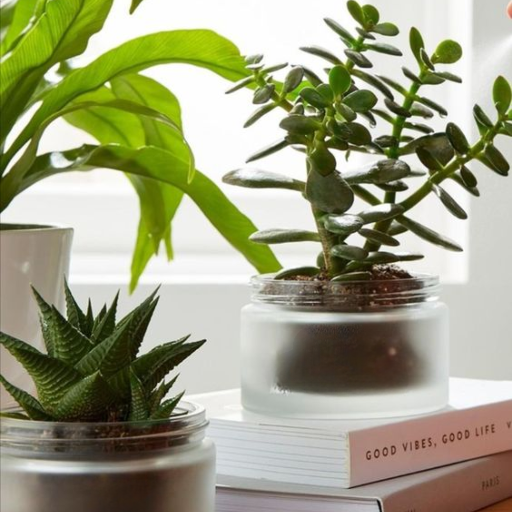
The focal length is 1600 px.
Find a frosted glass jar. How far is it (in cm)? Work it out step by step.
Pixel: (344, 349)
Edges: (241, 350), (447, 345)
Size in pixels = √((447 − 241)² + (350 − 345)²) = 206 px
Physical size ≈ 9.1 cm
Depth = focal length × physical size / size in pixels = 1600 × 9.1 / 206 = 70.7 cm
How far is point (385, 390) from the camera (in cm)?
70.5
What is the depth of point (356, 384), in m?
0.701
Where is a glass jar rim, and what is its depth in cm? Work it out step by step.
Pixel: (345, 292)
Edges: (251, 293), (439, 290)
Size in pixels = √((439 − 251)² + (293 − 290)²) = 188 px
Physical size ≈ 8.3 cm
Depth = focal length × physical size / size in pixels = 1600 × 8.3 / 188 = 70.6 cm
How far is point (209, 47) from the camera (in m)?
0.825
